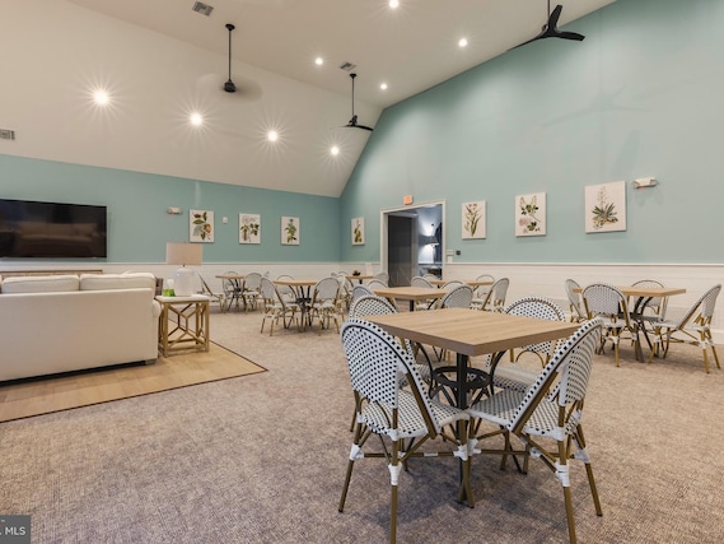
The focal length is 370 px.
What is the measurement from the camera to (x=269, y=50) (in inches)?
262

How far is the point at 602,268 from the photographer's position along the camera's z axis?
19.0ft

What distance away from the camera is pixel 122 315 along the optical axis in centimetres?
362

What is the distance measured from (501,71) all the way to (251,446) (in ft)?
24.6

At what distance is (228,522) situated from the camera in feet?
5.16

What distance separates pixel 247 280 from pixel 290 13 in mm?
4872

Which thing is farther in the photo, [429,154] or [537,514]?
[429,154]

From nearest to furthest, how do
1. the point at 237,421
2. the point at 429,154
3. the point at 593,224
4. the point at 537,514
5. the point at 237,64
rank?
the point at 537,514 < the point at 237,421 < the point at 593,224 < the point at 237,64 < the point at 429,154

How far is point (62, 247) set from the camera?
7092 millimetres

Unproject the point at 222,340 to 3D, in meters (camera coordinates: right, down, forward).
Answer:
(-1.93, 0.95, 5.10)

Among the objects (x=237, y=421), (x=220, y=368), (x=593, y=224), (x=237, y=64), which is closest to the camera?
(x=237, y=421)

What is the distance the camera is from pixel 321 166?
9.96m

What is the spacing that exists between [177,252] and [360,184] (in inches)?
260

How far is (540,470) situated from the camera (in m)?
2.02

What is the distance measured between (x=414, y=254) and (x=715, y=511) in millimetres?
9414

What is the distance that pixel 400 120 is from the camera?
9050mm

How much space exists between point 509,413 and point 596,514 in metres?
0.58

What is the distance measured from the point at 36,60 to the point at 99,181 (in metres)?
2.35

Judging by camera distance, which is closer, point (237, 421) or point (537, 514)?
point (537, 514)

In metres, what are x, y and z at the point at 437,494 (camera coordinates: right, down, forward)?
(0.36, 1.06, 1.80)

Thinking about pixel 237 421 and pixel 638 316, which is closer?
pixel 237 421

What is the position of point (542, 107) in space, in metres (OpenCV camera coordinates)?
(3.07, -2.80, 6.49)

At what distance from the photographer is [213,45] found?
21.3 ft
